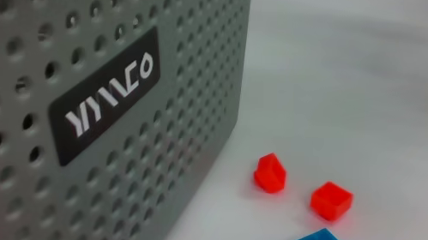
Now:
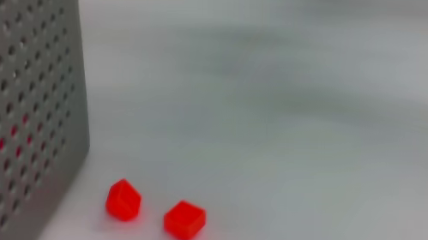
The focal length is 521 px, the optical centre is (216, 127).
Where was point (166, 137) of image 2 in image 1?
[306, 121]
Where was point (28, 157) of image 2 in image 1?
[203, 119]
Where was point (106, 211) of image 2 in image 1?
[253, 180]
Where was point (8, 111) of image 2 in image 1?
[198, 76]
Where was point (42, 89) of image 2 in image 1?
[220, 59]
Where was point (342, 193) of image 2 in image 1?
out of view
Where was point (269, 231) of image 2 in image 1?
[415, 224]
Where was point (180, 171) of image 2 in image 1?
[321, 154]
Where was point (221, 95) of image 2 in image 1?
[360, 86]
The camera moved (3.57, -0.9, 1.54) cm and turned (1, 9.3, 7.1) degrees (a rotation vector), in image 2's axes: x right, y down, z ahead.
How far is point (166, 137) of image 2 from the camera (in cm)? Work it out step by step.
Same point in image 1: (306, 121)
Lens distortion: small
Without the rotation = (306, 121) rotated by (-1, -9.3, -7.1) degrees = (220, 124)
Shift in x = 220 − 166 = 54 px
Pixels from centre = 220 − 216 = 4 px
Depth = (focal length × move right − pixels from centre × move ahead) / shift = (521 × 3.57 − 4 × 1.54) / 54 = (1859.97 − 6.16) / 54 = 1853.81 / 54 = 34.3 cm
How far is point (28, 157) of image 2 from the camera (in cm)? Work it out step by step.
Same point in image 1: (203, 119)
Lens distortion: small
Without the rotation = (203, 119) rotated by (-1, -9.3, -7.1) degrees = (117, 135)
Shift in x = 117 − 28 = 89 px
Pixels from centre = 117 − 216 = -99 px
Depth = (focal length × move right − pixels from centre × move ahead) / shift = (521 × 3.57 − (-99) × 1.54) / 89 = (1859.97 − (-152.46)) / 89 = 2012.43 / 89 = 22.6 cm
